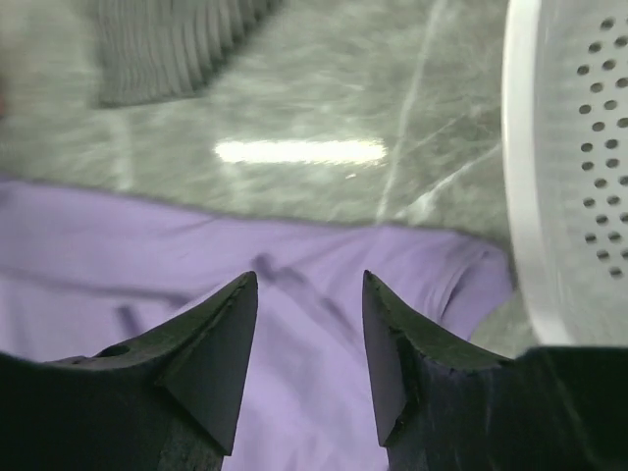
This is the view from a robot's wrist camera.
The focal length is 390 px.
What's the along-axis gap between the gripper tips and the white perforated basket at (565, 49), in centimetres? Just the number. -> 13.2
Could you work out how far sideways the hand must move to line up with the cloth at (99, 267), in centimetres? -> 21.6 left
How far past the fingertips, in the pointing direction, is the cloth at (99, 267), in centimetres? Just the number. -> 13.4
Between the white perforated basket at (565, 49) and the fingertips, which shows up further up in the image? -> The white perforated basket at (565, 49).
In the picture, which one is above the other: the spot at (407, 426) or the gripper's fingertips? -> The gripper's fingertips.
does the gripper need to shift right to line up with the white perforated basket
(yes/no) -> Yes.
